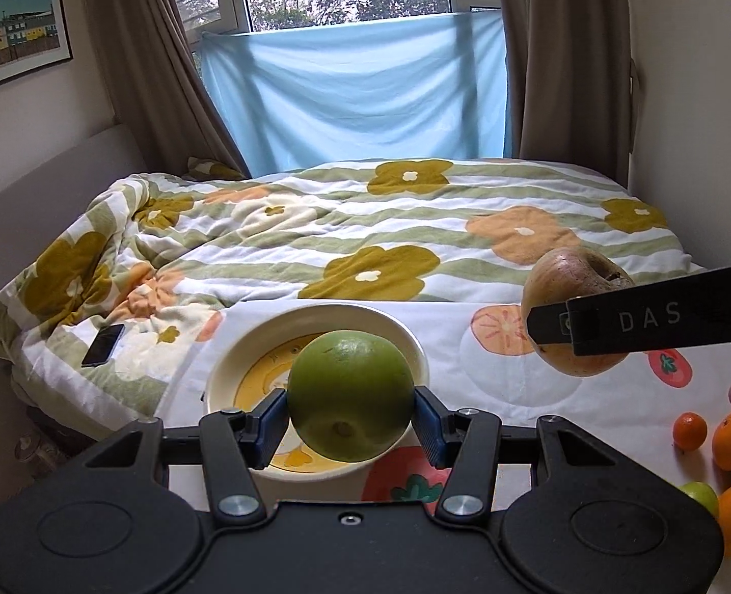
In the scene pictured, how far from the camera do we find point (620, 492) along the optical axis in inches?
2.22

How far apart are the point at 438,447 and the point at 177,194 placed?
1.450 m

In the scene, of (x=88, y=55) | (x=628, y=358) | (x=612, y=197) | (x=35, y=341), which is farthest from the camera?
(x=88, y=55)

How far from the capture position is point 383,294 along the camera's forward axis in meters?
0.736

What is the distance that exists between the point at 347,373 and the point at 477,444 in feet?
0.181

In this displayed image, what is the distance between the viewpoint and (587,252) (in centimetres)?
18.1

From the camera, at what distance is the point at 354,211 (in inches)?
42.59

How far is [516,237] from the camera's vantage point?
862 mm

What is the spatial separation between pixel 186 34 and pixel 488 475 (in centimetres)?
189.0

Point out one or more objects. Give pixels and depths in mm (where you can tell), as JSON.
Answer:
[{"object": "fruit-print cloth", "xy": [485, 364], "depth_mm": 352}, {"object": "plate", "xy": [410, 349]}, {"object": "small green fruit", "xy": [699, 496]}]

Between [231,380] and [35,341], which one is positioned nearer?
[231,380]

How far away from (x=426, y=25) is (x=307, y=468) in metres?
1.579

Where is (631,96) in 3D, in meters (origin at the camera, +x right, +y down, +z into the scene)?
(1.016, -0.768, 1.025)

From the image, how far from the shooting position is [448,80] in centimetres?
136.5

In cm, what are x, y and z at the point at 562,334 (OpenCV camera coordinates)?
(8.3, 1.5, 14.4)

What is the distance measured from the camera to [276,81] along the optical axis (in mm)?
1423

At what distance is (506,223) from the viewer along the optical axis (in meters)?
0.911

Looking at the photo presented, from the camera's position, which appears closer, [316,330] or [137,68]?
[316,330]
